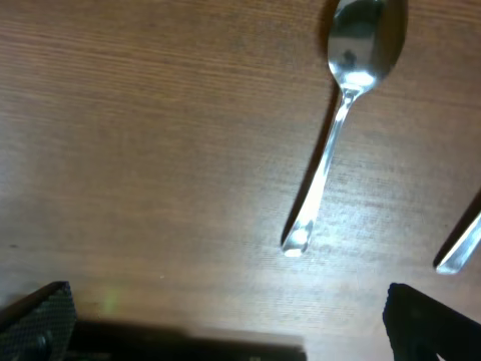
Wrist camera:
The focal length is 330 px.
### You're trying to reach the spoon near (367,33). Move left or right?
Right for the spoon near (367,33).

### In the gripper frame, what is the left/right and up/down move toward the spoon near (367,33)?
Go 0.078 metres to the right and 0.070 metres up.

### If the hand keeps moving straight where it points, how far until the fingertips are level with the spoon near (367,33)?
Approx. 0.124 metres.

